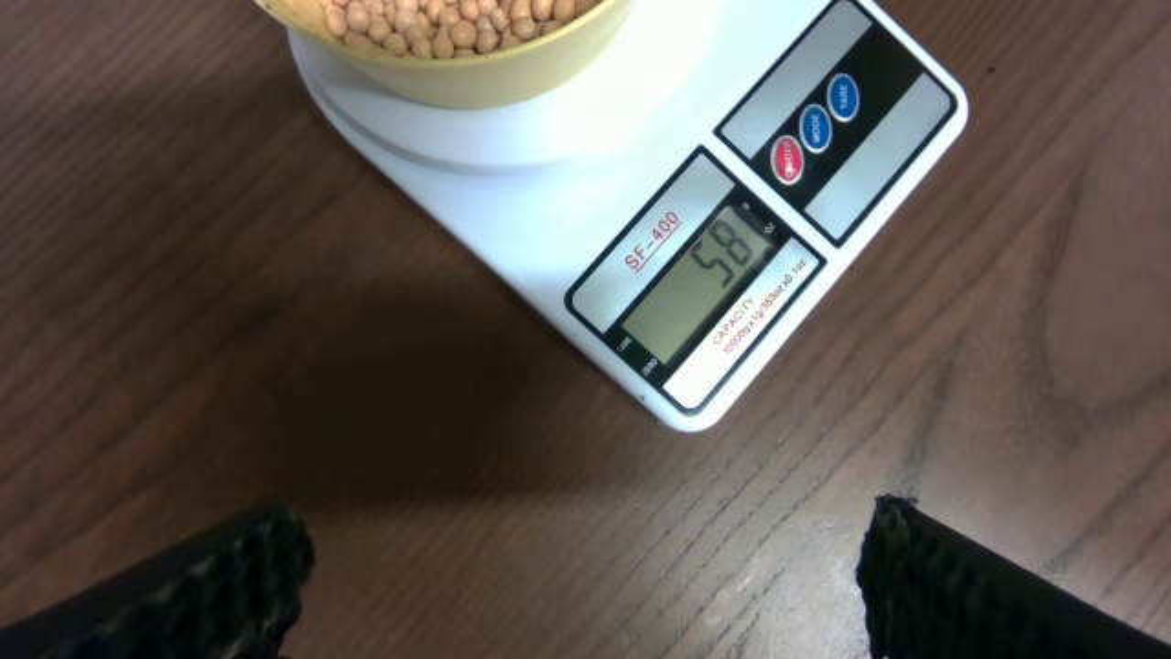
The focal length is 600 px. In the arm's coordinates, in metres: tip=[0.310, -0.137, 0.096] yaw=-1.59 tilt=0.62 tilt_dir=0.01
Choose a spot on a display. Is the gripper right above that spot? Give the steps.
Display: at (729, 248)
Spot straight below the gripper: (592, 487)
Gap right in the image ≈ 0.042 m
Gap up in the image ≈ 0.073 m
Image right, in the arm's axes = (cos(yaw), sin(yaw)) = (cos(-1.59), sin(-1.59)) = (-0.019, -1.000)
Image up, in the arm's axes = (-sin(yaw), cos(yaw)) = (1.000, -0.019)
Move = gap right × image right + gap up × image up = 0.042 × (-0.019, -1.000) + 0.073 × (1.000, -0.019) = (0.072, -0.043) m
Target = tip + move = (0.310, -0.137) + (0.072, -0.043) = (0.382, -0.180) m
Distance to move = √(0.072² + (-0.043)²) = 0.084 m
Lined up (within 0.02 m)? 0.084 ≥ 0.02, so no
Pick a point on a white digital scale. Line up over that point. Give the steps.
White digital scale: at (668, 194)
Spot straight below the gripper: (592, 487)
Gap right in the image ≈ 0.023 m
Gap up in the image ≈ 0.088 m
Image right, in the arm's axes = (cos(yaw), sin(yaw)) = (cos(-1.59), sin(-1.59)) = (-0.019, -1.000)
Image up, in the arm's axes = (-sin(yaw), cos(yaw)) = (1.000, -0.019)
Move = gap right × image right + gap up × image up = 0.023 × (-0.019, -1.000) + 0.088 × (1.000, -0.019) = (0.088, -0.025) m
Target = tip + move = (0.310, -0.137) + (0.088, -0.025) = (0.398, -0.162) m
Distance to move = √(0.088² + (-0.025)²) = 0.091 m
Lined up already (within 0.02 m)? 0.091 ≥ 0.02, so no
